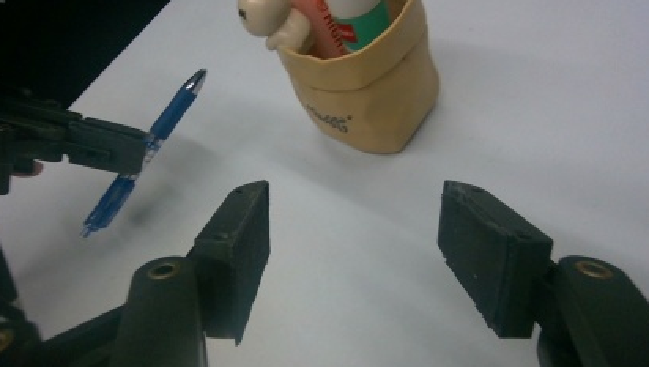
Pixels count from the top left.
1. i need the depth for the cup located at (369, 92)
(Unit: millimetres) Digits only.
161
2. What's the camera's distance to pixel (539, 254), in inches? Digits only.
3
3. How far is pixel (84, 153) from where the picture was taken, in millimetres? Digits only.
209
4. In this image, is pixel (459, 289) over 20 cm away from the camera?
no
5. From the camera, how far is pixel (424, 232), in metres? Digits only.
0.17
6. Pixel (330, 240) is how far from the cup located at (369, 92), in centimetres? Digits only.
8
